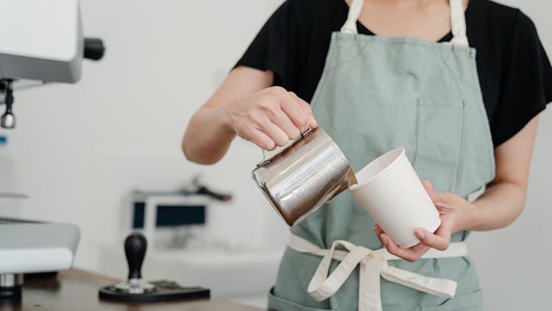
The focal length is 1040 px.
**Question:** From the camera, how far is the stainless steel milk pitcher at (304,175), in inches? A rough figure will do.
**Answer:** That's 48 inches.

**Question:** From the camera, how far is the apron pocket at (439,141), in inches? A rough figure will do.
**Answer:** That's 60 inches.

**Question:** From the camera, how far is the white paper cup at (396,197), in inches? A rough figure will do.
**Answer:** That's 49 inches.

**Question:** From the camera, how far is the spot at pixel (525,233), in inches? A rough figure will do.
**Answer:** That's 80 inches.

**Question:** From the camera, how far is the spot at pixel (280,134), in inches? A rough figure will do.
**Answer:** That's 48 inches.

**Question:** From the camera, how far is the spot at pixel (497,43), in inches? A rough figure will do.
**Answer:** That's 63 inches.

